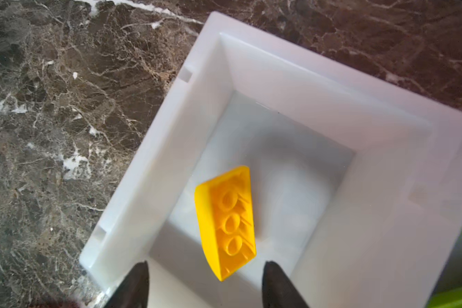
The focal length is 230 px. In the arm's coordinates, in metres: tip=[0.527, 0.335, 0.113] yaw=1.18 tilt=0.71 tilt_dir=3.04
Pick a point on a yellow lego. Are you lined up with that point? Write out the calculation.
Yellow lego: pixel (227, 221)
Where the gripper would land if lowered straight down: (222, 248)
Error right in the image ~ 0.004 m
Error up in the image ~ 0.015 m
Image right, in the arm's axes = (cos(yaw), sin(yaw)) = (cos(1.18), sin(1.18)) = (0.381, 0.925)
Image up, in the arm's axes = (-sin(yaw), cos(yaw)) = (-0.925, 0.381)
Move = error right * image right + error up * image up = 0.004 * (0.381, 0.925) + 0.015 * (-0.925, 0.381) = (-0.012, 0.009) m
Goal = tip + move = (0.527, 0.335) + (-0.012, 0.009) = (0.515, 0.344) m
Distance to move = sqrt((-0.012)**2 + 0.009**2) = 0.015 m
Lined up (within 0.02 m)? 0.015 < 0.02, so yes
